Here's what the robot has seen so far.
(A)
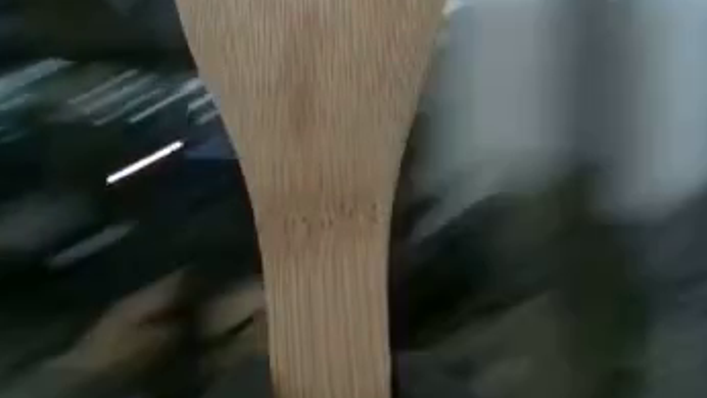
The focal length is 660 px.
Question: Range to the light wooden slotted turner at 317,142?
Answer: 99 millimeters.

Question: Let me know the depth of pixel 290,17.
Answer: 102 millimeters.

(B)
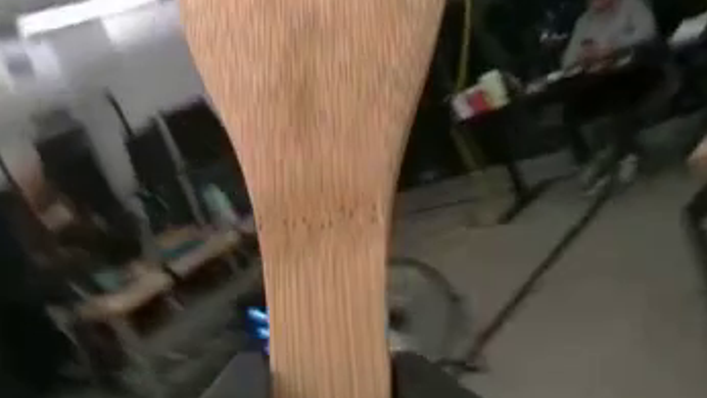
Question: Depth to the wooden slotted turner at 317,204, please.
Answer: 97 millimeters.

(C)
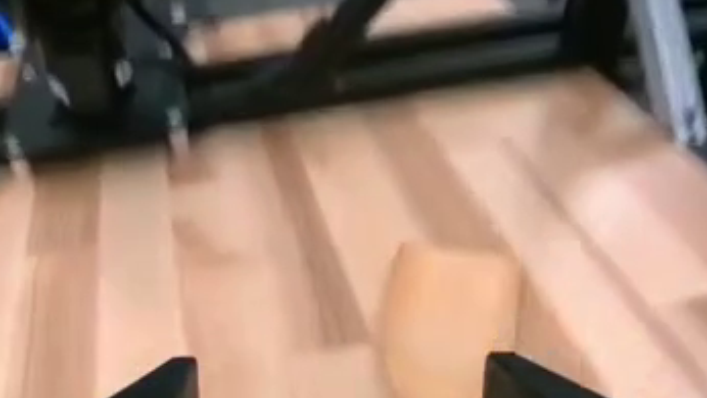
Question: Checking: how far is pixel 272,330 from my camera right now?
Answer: 322 millimeters.

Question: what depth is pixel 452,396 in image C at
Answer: 288 millimeters.

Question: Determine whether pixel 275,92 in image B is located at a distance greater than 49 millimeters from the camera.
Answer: Yes.

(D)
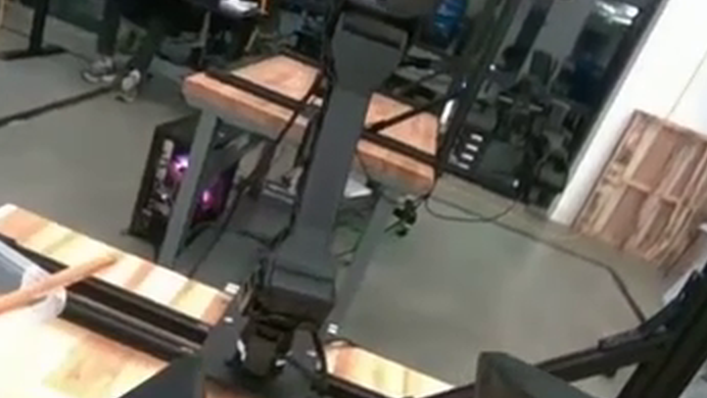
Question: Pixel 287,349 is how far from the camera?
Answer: 687 millimeters.

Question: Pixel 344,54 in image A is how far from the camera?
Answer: 102 millimeters.

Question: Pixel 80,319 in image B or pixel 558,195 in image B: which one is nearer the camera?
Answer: Pixel 80,319 in image B.

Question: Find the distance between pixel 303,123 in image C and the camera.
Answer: 479 millimeters.

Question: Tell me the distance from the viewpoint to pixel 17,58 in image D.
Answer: 4432 millimeters.

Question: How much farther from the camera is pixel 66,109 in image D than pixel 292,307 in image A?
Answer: 3801 millimeters.

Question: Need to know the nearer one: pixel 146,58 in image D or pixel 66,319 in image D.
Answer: Pixel 66,319 in image D.

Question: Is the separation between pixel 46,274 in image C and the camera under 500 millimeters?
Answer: Yes.

